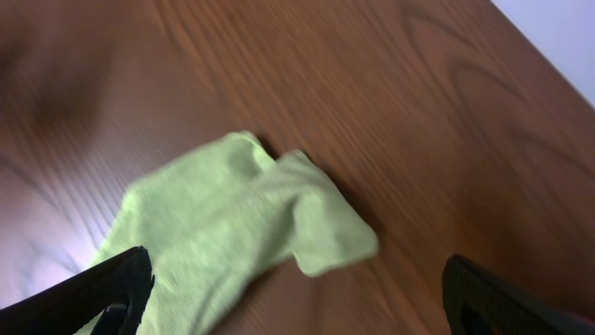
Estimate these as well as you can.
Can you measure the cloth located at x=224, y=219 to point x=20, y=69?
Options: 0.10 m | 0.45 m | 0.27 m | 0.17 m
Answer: 0.27 m
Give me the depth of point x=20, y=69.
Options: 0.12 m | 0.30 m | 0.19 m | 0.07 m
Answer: 0.30 m
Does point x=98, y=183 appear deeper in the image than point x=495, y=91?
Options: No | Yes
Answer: No
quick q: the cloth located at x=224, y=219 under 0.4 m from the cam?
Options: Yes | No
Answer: Yes
